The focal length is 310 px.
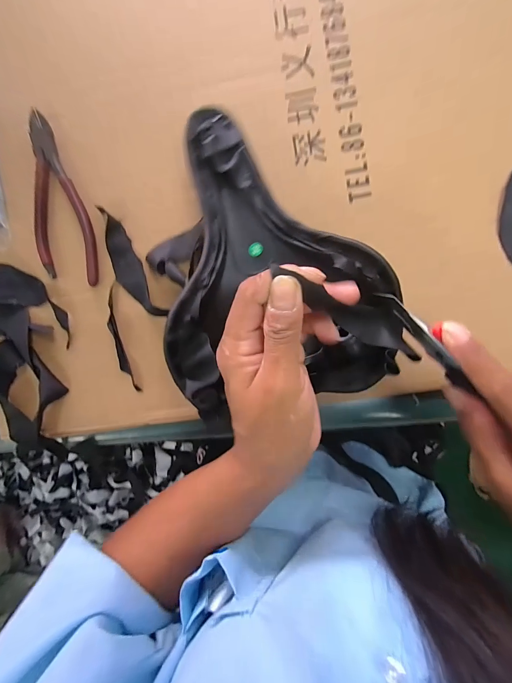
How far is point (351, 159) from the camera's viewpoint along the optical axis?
10.47 inches

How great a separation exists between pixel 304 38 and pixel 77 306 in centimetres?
31.6

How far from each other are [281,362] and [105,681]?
171 mm

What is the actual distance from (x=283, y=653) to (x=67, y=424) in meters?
0.25

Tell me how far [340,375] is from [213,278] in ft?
0.39

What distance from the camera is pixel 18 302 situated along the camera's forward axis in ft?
0.92

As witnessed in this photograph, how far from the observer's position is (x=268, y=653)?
150 mm

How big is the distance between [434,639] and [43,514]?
125.4 cm

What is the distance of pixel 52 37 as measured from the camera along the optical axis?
0.32m

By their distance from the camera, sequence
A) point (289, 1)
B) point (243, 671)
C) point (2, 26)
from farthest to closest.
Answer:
point (2, 26) > point (289, 1) > point (243, 671)

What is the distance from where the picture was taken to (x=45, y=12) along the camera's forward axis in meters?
0.31

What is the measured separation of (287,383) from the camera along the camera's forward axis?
0.16 meters

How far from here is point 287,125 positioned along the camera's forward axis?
0.27m

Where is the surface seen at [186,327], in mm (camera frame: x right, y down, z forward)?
(-50, -10, 217)

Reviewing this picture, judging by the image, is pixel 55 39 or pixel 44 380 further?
pixel 55 39

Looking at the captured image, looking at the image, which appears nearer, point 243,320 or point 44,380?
point 243,320

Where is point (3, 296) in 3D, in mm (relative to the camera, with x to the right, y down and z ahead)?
(-239, -43, 277)

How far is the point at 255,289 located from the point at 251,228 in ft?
0.32

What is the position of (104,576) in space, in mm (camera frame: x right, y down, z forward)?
(-96, 147, 198)

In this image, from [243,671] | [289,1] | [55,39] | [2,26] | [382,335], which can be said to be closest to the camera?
[243,671]

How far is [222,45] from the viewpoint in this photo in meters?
0.28

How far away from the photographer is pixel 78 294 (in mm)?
280

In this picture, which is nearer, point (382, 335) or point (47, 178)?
point (382, 335)
